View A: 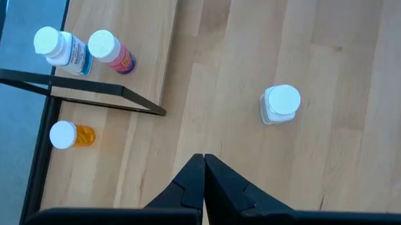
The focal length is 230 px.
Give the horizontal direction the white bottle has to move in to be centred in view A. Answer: right
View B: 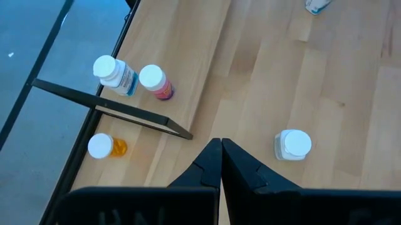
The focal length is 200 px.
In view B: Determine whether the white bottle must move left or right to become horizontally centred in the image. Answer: right
